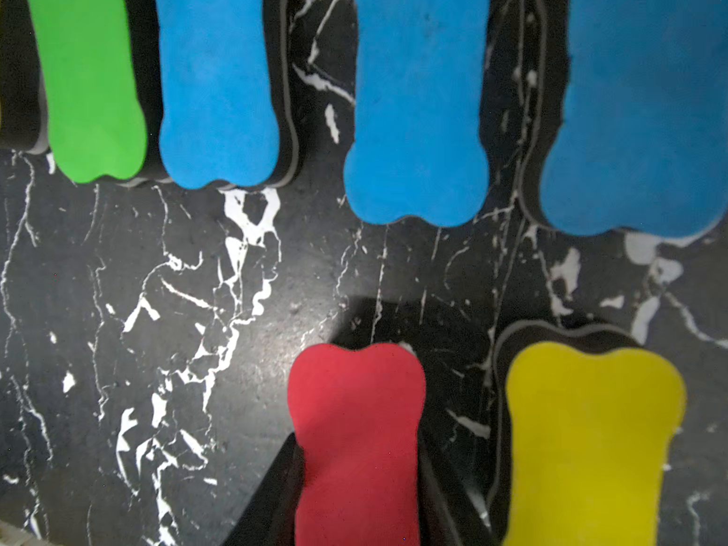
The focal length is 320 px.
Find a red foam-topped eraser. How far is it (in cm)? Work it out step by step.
Position in the image: (354, 394)
Edge pixels: (299, 444), (416, 444)
Apparent span = 416 − 299 = 117 px
True span ≈ 3.0 cm
Depth = focal length × true span ÷ apparent span = 320 × 3.0 ÷ 117 = 8.2 cm
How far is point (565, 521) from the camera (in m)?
0.08
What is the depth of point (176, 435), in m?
0.14
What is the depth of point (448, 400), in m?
0.11
